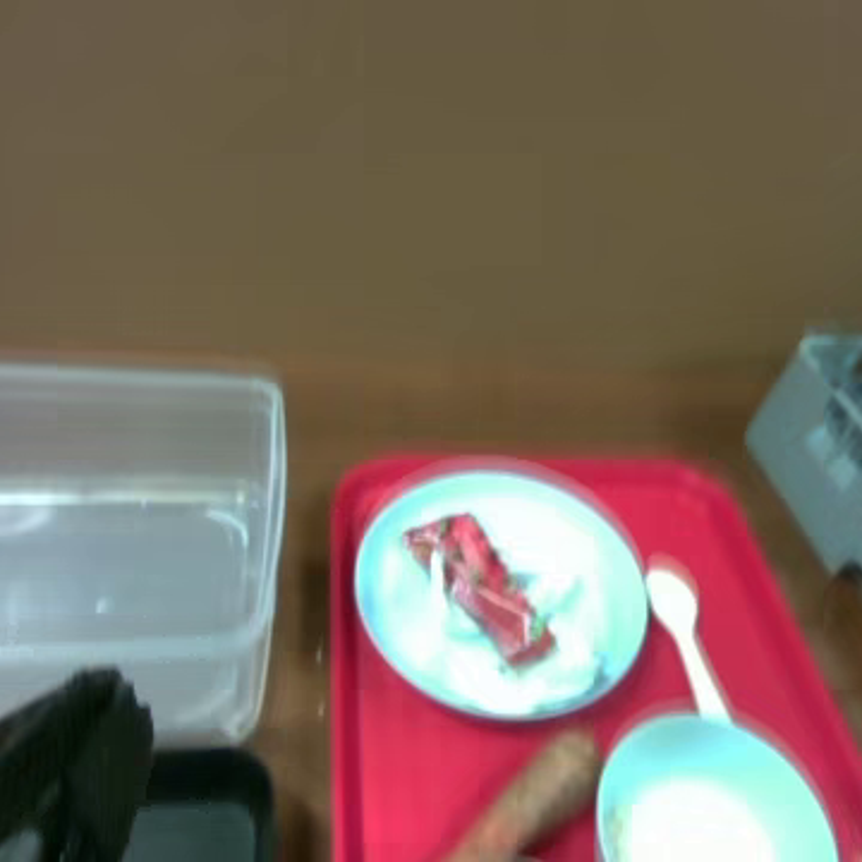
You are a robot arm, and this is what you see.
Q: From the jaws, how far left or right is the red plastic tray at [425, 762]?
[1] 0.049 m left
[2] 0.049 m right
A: [1] 0.049 m left
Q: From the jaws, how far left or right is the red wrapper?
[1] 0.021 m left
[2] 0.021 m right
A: [1] 0.021 m left
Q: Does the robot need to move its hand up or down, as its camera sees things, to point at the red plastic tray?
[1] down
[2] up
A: [1] down
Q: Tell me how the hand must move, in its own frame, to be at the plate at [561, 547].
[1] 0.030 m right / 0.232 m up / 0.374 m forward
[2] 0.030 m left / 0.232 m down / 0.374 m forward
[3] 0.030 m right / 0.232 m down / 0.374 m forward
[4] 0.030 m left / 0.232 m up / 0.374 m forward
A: [3] 0.030 m right / 0.232 m down / 0.374 m forward
